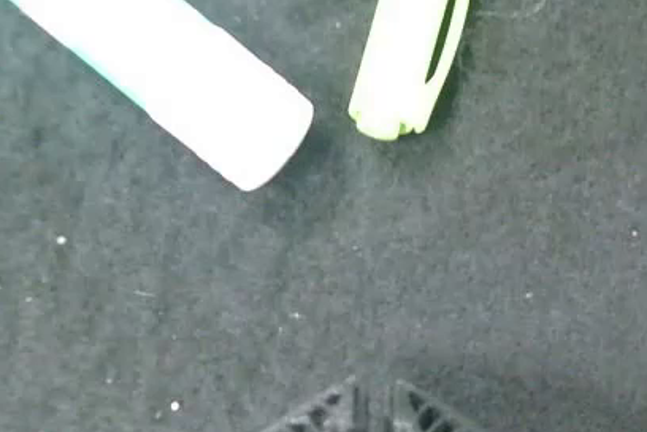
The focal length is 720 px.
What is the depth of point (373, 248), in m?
0.148
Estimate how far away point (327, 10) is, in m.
0.149
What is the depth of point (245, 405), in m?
0.145
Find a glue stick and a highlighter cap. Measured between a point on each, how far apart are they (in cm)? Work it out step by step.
Glue stick: pixel (124, 53), depth: about 13.6 cm
Highlighter cap: pixel (413, 37), depth: about 14.2 cm
Offset in the image plane: about 5.4 cm
Depth offset = 14.2 - 13.6 = 0.6 cm
Total distance = sqrt(offset in the image plane^2 + depth offset^2) = sqrt(5.4^2 + 0.6^2) = 5.4 cm
